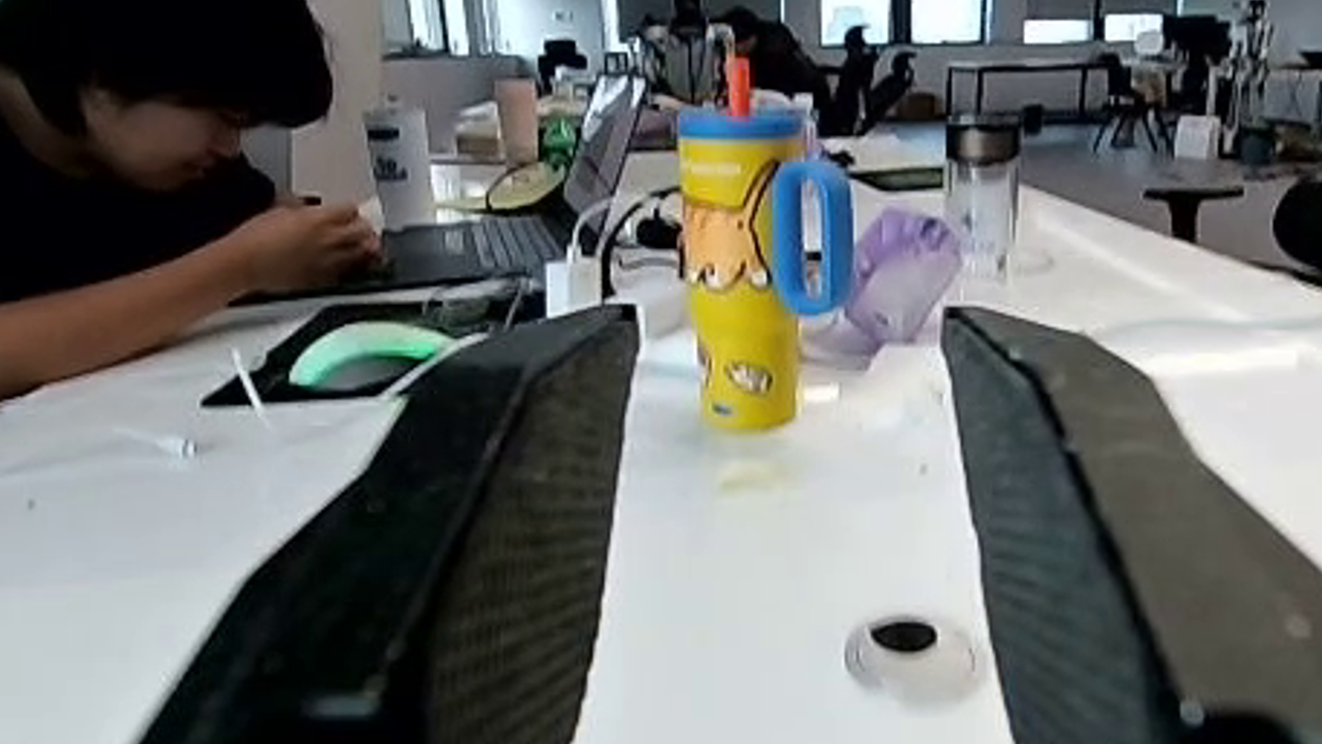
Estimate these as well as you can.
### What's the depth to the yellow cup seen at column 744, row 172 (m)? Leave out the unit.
0.552

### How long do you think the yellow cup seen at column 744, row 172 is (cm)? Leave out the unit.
21.1

